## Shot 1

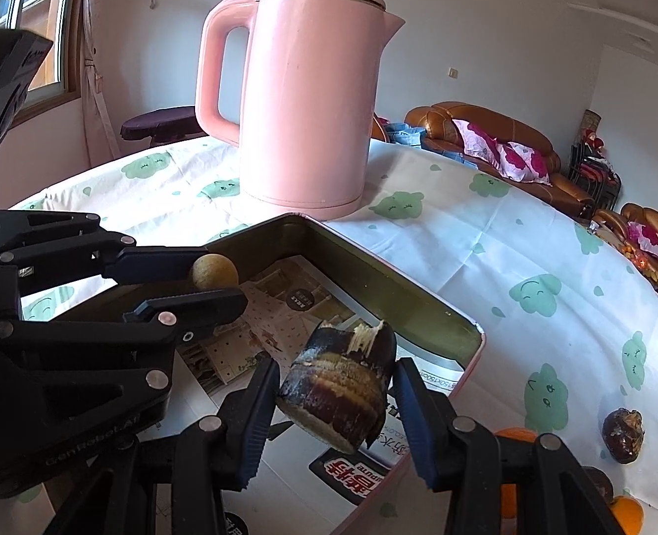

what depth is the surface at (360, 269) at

roughly 189 millimetres

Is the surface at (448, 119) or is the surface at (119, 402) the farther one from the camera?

the surface at (448, 119)

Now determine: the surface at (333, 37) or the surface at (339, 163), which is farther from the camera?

the surface at (339, 163)

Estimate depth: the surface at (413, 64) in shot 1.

roughly 2112 millimetres

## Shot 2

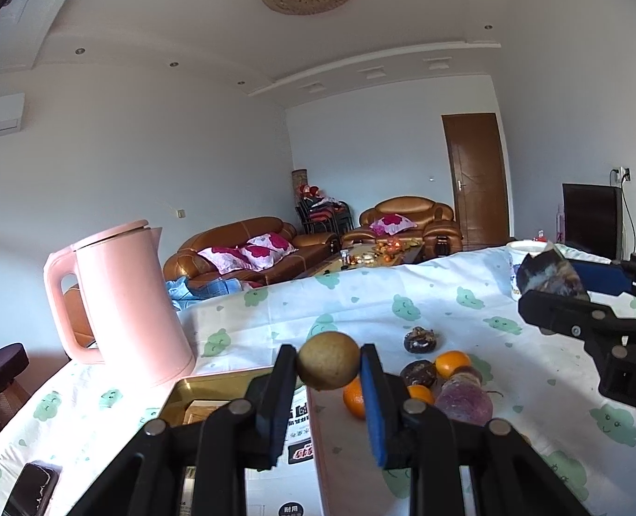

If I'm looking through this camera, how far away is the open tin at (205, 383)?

roughly 277 millimetres

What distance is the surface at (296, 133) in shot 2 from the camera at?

roughly 4714 millimetres

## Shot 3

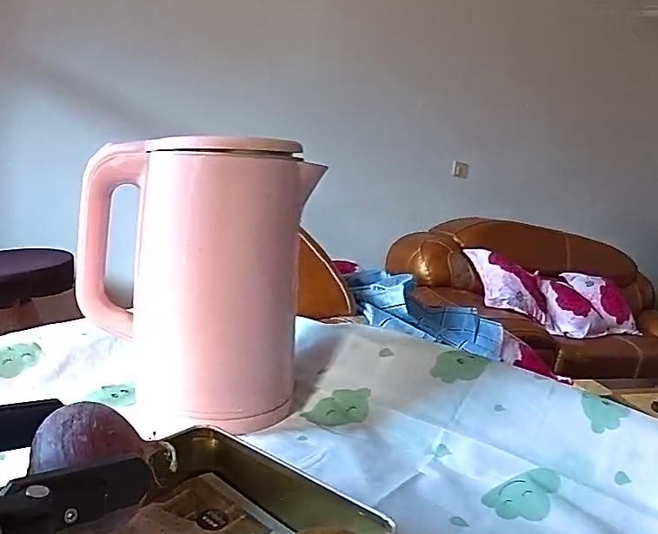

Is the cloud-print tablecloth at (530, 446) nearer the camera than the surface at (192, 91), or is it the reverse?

the cloud-print tablecloth at (530, 446)

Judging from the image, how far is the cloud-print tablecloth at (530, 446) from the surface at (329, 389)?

roughly 188 millimetres

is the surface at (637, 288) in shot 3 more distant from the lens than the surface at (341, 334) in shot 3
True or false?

true

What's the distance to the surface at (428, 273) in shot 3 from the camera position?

roughly 2587 millimetres

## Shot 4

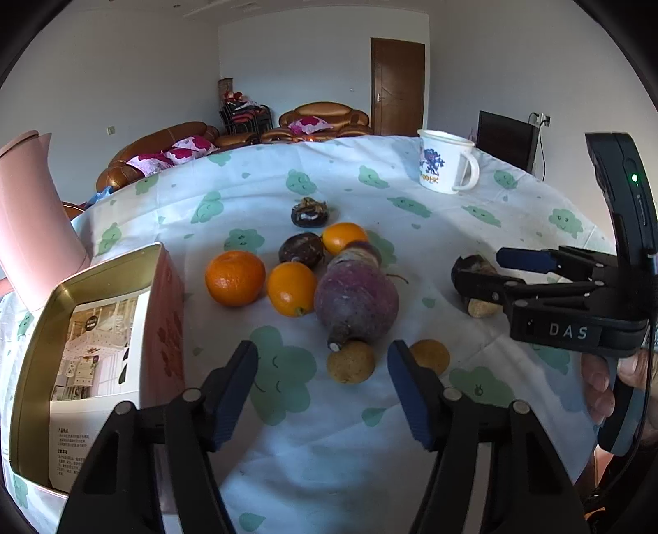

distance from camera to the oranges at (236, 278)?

roughly 172 millimetres

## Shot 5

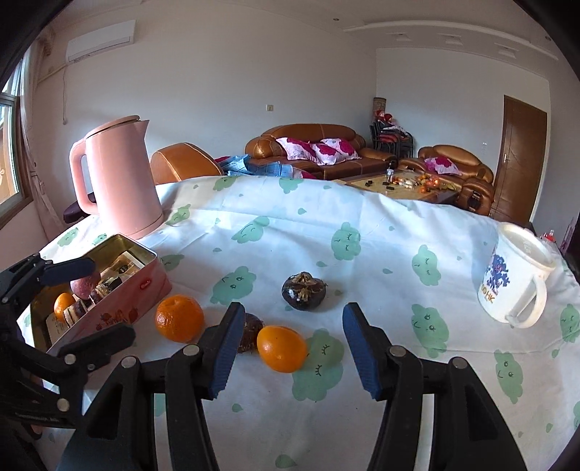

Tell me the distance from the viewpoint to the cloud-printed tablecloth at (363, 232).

roughly 317 millimetres

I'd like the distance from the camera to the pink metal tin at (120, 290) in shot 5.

roughly 173 millimetres

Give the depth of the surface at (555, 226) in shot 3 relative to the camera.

roughly 3342 millimetres

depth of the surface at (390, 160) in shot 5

roughly 2979 millimetres

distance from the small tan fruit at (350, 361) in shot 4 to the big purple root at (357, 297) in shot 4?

roughly 35 millimetres

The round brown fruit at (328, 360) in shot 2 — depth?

roughly 105 millimetres

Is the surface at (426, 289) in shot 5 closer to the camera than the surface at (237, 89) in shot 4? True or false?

true

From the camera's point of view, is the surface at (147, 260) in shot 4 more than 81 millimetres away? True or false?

true

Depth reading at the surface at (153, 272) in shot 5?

roughly 211 millimetres

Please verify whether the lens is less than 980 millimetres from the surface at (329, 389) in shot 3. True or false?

true

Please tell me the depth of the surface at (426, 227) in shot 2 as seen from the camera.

roughly 3450 millimetres

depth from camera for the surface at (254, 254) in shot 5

roughly 300 millimetres

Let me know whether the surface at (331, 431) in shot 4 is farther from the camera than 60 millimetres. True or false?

true

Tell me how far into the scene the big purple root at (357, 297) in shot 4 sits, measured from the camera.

roughly 134 millimetres

